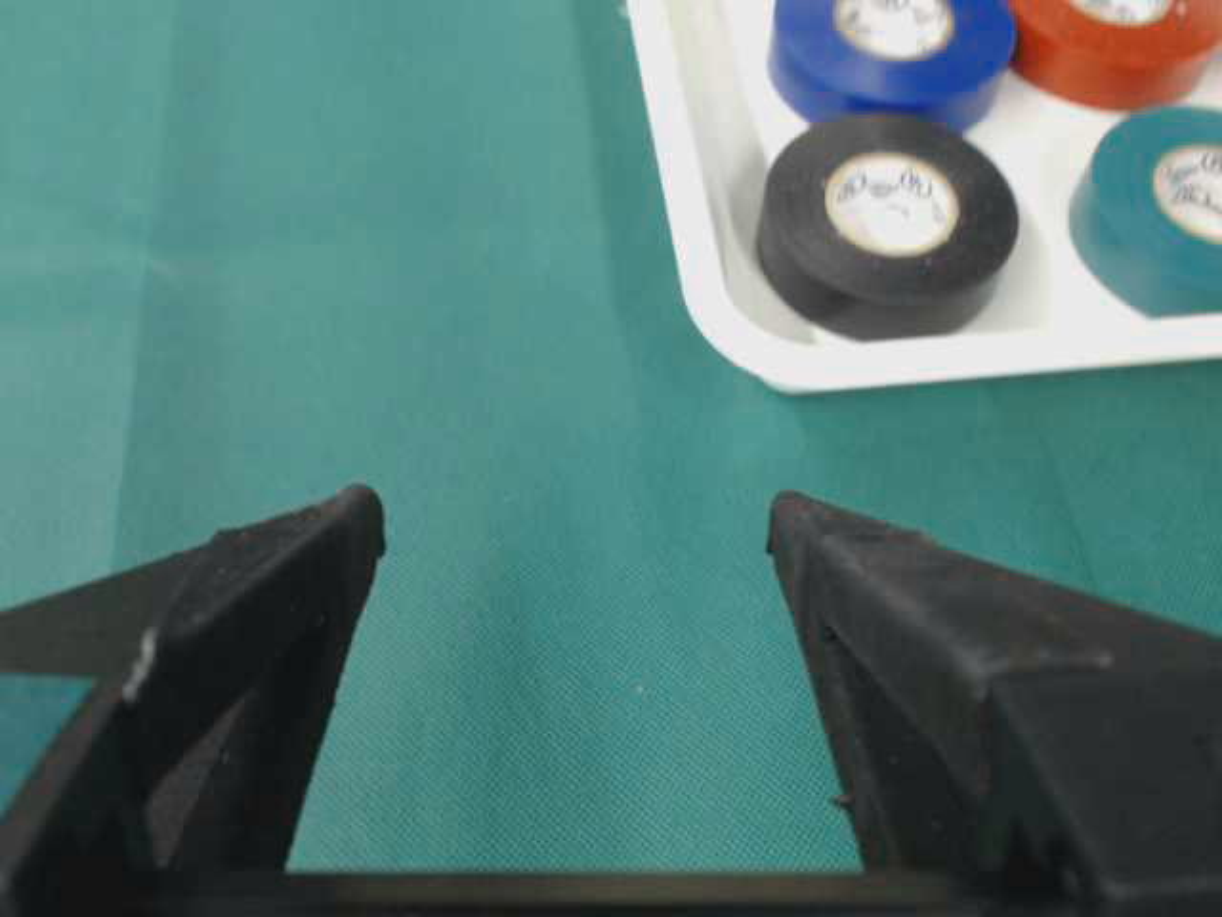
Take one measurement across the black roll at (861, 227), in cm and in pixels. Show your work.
Actual size ≈ 6.9 cm
Edge pixels: (760, 227), (1016, 227)
Apparent size = 1016 − 760 = 256 px
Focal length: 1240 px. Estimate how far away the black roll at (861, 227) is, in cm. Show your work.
Distance = focal length × actual size ÷ apparent size = 1240 × 6.9 ÷ 256 = 33.4 cm
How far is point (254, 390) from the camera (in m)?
0.332
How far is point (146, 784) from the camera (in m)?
0.090
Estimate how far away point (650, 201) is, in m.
0.370
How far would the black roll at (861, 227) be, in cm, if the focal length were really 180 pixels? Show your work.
Distance = focal length × actual size ÷ apparent size = 180 × 6.9 ÷ 256 = 4.9 cm
